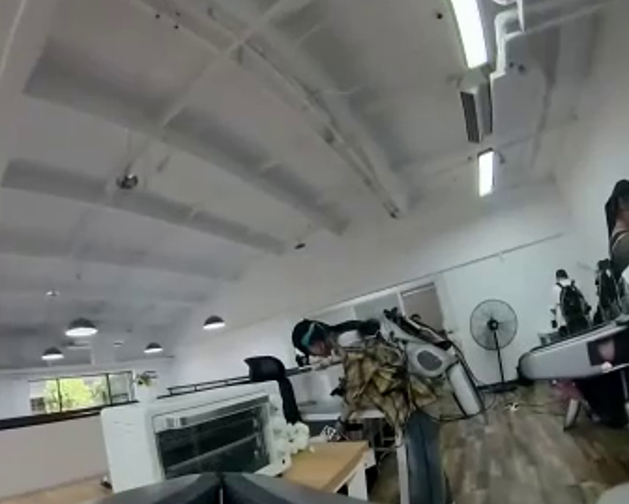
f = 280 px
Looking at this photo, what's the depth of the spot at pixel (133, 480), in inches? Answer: 13.5
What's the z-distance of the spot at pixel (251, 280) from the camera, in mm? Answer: 6577
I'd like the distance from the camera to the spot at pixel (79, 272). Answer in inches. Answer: 154.5
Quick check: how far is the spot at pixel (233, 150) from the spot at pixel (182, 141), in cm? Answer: 67.4
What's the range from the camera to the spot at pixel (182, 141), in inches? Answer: 113.4
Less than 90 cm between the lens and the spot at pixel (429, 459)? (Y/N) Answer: N
